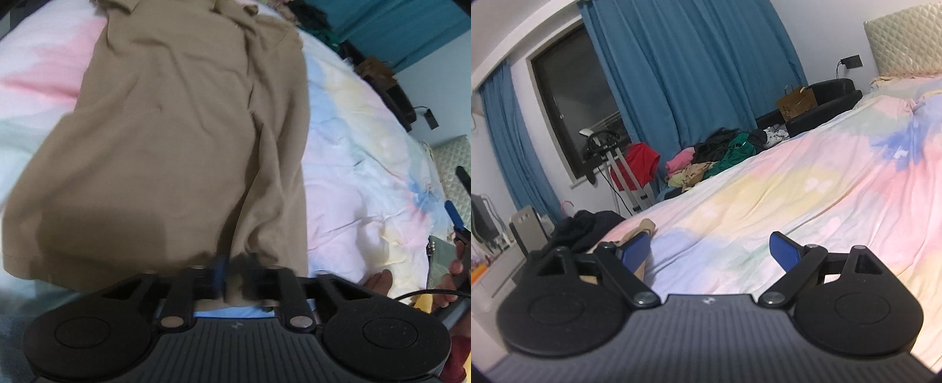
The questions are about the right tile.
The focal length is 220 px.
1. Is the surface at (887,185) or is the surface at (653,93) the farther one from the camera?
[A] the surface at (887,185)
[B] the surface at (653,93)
B
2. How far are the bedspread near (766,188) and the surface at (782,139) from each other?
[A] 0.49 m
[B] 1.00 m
B
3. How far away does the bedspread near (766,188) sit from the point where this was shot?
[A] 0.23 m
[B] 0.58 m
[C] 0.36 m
B
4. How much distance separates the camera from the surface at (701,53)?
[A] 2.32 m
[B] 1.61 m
B
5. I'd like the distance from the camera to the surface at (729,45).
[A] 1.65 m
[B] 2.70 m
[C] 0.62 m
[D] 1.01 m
A
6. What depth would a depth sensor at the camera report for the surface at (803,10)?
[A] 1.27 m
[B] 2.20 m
A
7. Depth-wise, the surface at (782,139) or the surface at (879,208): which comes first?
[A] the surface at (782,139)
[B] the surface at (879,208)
B
